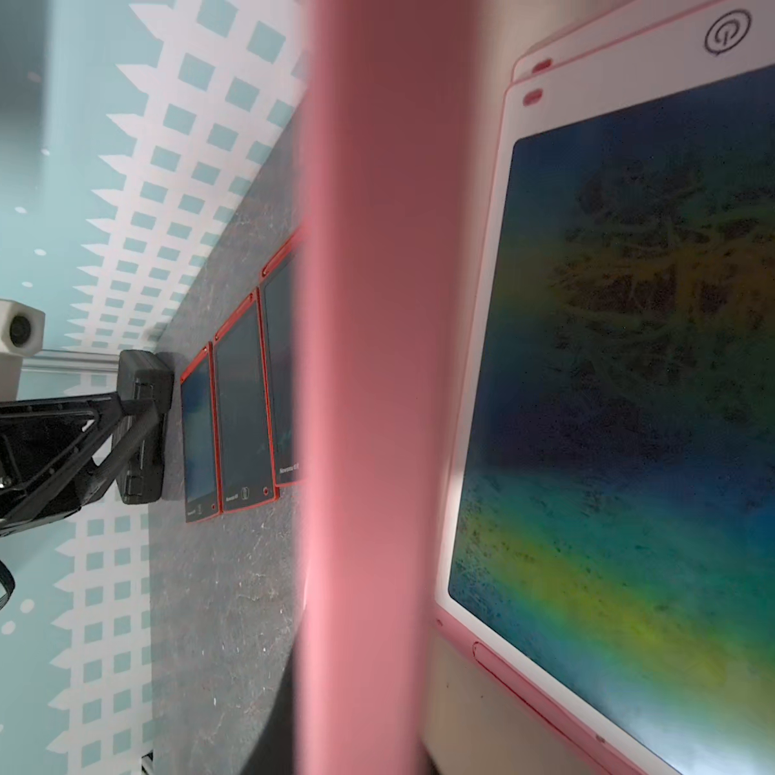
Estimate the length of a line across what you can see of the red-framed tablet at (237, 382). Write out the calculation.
Physical span ≈ 22.3 cm
Opposite edges: (231, 314), (250, 507)
Apparent span = √((250 − 231)² + (507 − 314)²) = 194 px
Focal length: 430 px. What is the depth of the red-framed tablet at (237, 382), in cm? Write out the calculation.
Depth = focal length × physical span / apparent span = 430 × 22.3 / 194 = 49.4 cm
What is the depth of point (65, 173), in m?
0.536
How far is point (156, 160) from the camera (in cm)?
53.7
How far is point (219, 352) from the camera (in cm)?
58.1
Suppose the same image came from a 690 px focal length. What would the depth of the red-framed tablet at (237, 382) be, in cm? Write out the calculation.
Depth = focal length × physical span / apparent span = 690 × 22.3 / 194 = 79.3 cm
